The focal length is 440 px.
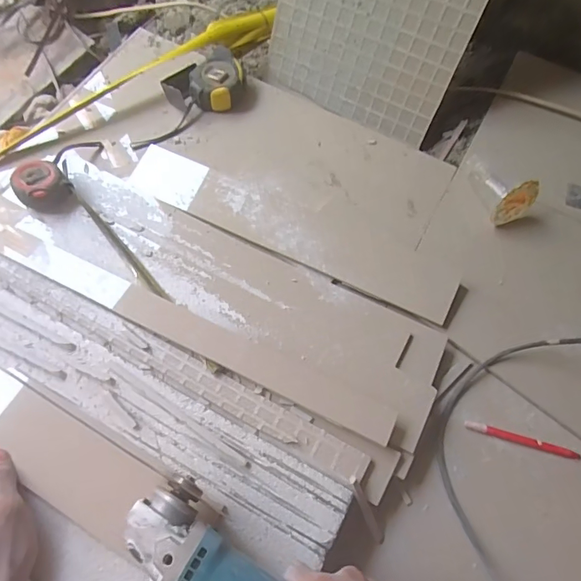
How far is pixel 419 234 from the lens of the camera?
617mm

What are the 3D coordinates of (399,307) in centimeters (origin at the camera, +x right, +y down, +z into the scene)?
(13.7, 2.2, 55.8)

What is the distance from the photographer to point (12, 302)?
1.605ft

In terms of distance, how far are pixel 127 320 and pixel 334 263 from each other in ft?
0.86

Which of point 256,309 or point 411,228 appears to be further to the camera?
point 411,228

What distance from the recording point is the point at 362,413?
1.540 ft

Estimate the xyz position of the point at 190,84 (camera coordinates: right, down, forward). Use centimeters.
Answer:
(-15.1, -31.2, 67.0)

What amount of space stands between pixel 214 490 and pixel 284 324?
0.635ft

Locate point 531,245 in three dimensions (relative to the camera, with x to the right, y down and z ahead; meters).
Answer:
(0.335, -0.062, 0.615)

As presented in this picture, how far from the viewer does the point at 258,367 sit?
0.49 m

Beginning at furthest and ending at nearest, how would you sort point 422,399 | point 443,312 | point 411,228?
1. point 411,228
2. point 443,312
3. point 422,399

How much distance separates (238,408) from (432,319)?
0.853 ft

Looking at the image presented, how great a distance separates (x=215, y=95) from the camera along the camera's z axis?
26.35 inches

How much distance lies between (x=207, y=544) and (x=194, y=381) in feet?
0.60

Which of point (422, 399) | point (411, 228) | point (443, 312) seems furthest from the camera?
point (411, 228)

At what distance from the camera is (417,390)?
19.55 inches

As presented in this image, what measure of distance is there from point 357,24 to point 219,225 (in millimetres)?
372

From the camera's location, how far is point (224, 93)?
2.199 feet

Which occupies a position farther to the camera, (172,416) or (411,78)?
(411,78)

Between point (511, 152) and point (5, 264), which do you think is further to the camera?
point (511, 152)

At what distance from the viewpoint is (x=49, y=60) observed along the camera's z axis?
0.80 m

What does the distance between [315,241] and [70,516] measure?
40.2 cm

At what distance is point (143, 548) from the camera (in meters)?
0.33
